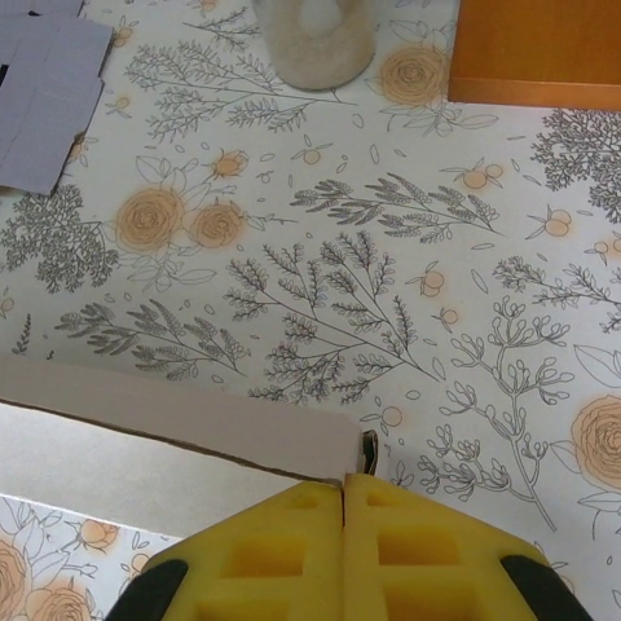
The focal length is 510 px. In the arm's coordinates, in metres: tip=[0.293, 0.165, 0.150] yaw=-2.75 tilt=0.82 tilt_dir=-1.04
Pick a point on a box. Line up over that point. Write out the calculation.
Box: pixel (155, 456)
Going straight down, the gripper lands at: (386, 503)
Offset right in the image ≈ -0.038 m
Offset up in the image ≈ 0.010 m
Image right, in the arm's axes = (cos(yaw), sin(yaw)) = (cos(-2.75), sin(-2.75)) = (-0.924, -0.382)
Image up, in the arm's axes = (-sin(yaw), cos(yaw)) = (0.382, -0.924)
Move = offset right * image right + offset up * image up = -0.038 * (-0.924, -0.382) + 0.010 * (0.382, -0.924) = (0.039, 0.005) m
Target = tip + move = (0.293, 0.165) + (0.039, 0.005) = (0.332, 0.170) m
Distance to move = sqrt(0.039^2 + 0.005^2) = 0.039 m
Lined up already (within 0.02 m)? 0.039 >= 0.02, so no
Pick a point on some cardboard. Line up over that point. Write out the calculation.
Cardboard: pixel (604, 54)
Going straight down, the gripper lands at: (386, 503)
Offset right in the image ≈ 0.125 m
Offset up in the image ≈ 0.213 m
Image right, in the arm's axes = (cos(yaw), sin(yaw)) = (cos(-2.75), sin(-2.75)) = (-0.924, -0.382)
Image up, in the arm's axes = (-sin(yaw), cos(yaw)) = (0.382, -0.924)
Move = offset right * image right + offset up * image up = 0.125 * (-0.924, -0.382) + 0.213 * (0.382, -0.924) = (-0.034, -0.245) m
Target = tip + move = (0.293, 0.165) + (-0.034, -0.245) = (0.259, -0.080) m
Distance to move = sqrt((-0.034)^2 + (-0.245)^2) = 0.247 m
Lined up already (within 0.02 m)? 0.247 >= 0.02, so no
